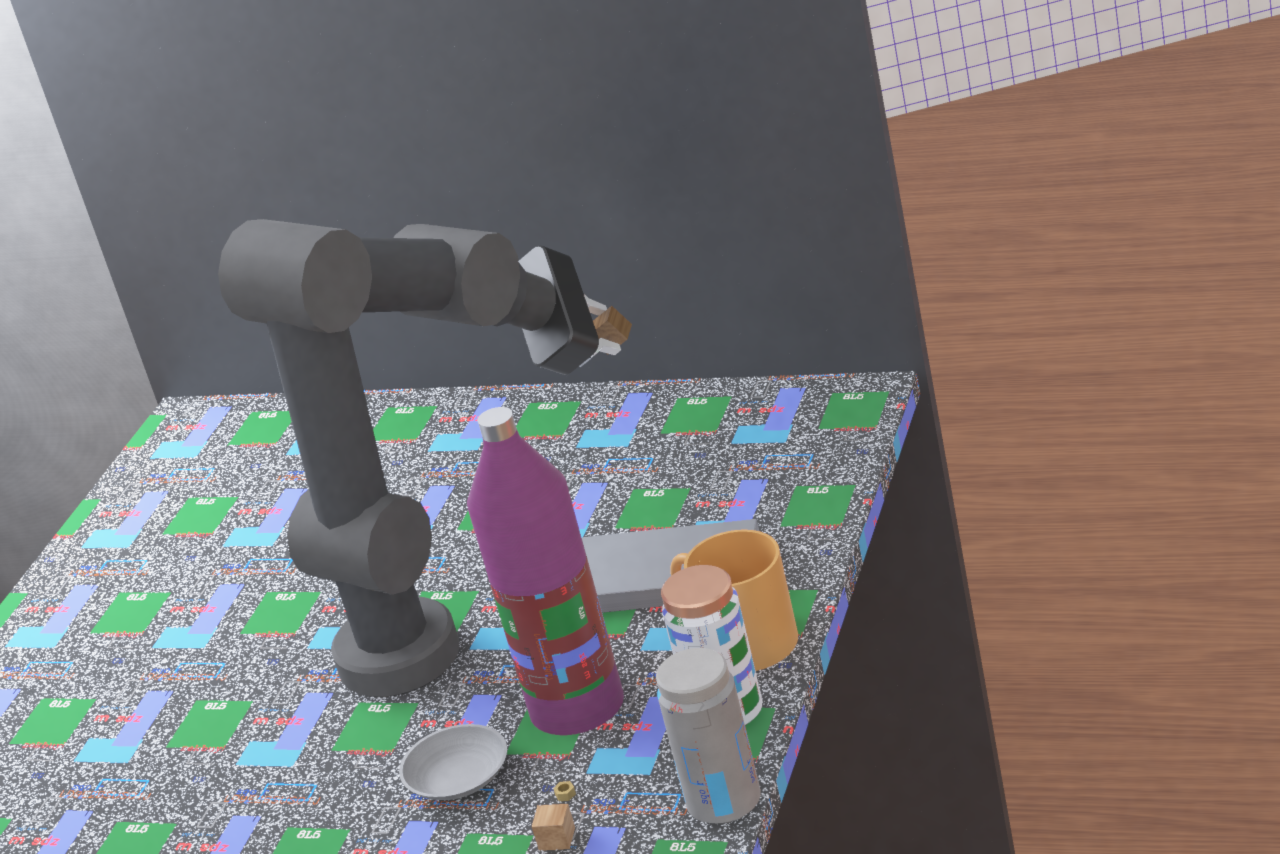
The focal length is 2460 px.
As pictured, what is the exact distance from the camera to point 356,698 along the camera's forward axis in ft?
7.590

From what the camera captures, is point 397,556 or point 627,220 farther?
point 627,220

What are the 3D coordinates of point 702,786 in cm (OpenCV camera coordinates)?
(5.1, 29.6, 202.6)

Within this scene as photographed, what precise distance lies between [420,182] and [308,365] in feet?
1.735

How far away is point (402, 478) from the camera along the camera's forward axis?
263.8cm

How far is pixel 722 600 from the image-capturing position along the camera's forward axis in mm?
2088

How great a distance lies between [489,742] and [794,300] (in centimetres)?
65.0

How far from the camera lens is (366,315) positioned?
276.3 centimetres

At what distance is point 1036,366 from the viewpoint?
13.856 feet

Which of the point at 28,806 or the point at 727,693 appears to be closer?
the point at 727,693

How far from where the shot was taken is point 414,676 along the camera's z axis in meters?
2.293

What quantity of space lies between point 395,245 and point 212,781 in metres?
0.518

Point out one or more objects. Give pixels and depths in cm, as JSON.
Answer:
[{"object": "bottle", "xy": [542, 583], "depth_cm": 211.3}]

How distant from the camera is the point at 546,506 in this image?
2.084 meters

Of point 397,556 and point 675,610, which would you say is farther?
point 397,556

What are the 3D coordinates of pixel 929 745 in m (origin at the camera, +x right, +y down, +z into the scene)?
(0.339, 0.373, 2.885)

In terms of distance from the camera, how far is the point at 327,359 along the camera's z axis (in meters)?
2.162

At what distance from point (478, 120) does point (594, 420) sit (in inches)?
13.58
